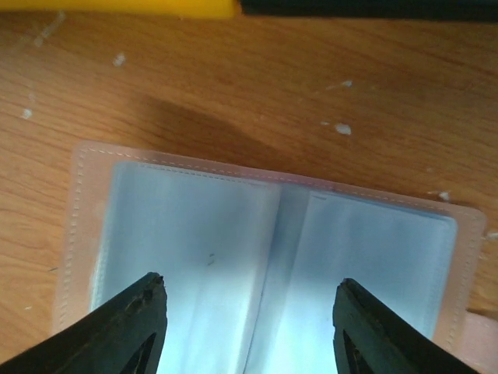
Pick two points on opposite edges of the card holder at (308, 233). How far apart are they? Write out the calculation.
Physical span ≈ 18.1 cm
Opposite edges: (65, 246), (464, 313)
Apparent span = √((464 - 65)² + (313 - 246)²) = 405 px
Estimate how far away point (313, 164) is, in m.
0.13
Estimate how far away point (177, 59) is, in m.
0.13
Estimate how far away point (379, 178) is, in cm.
12.4
